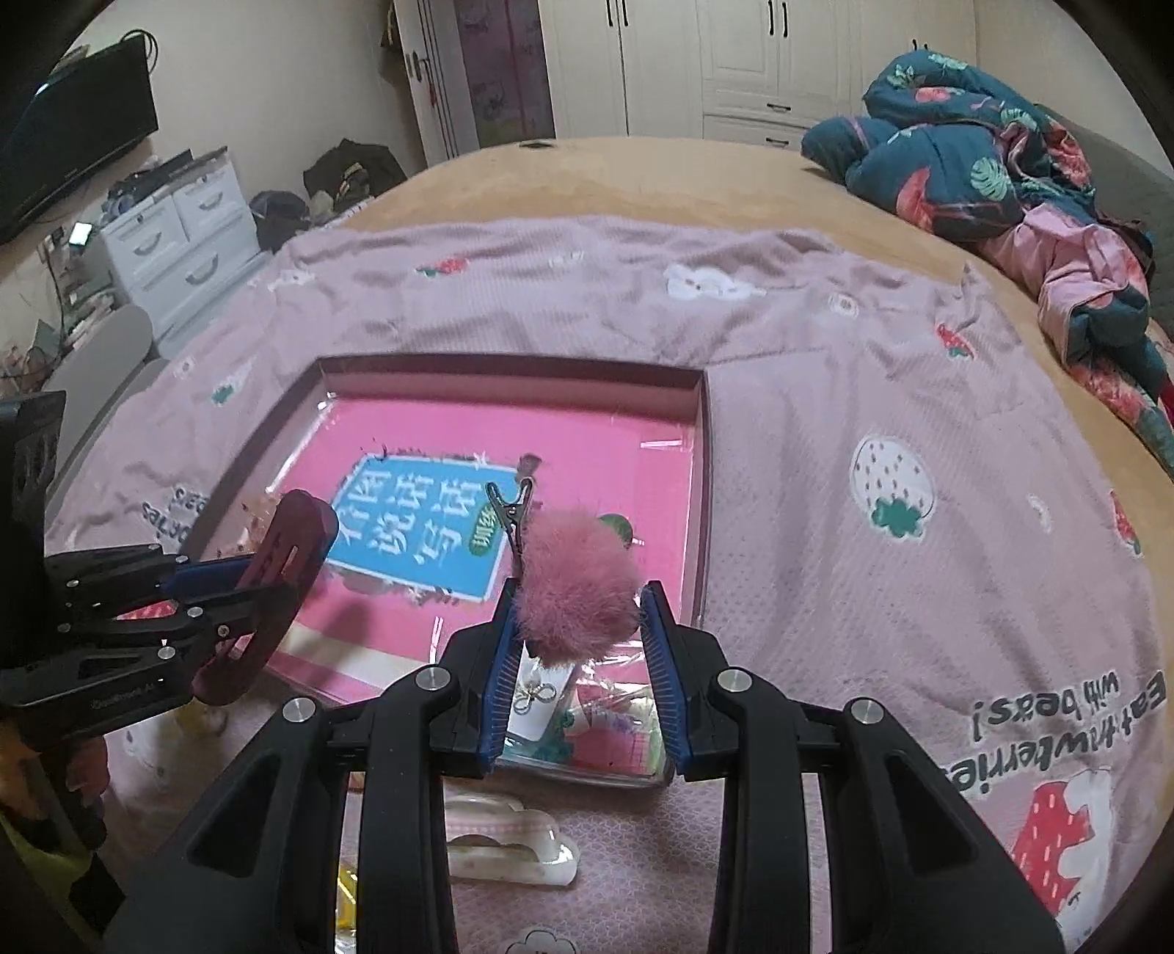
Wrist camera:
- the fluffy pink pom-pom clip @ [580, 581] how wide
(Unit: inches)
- 1.2 in
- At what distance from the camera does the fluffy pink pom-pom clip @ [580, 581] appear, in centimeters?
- 11.2 cm
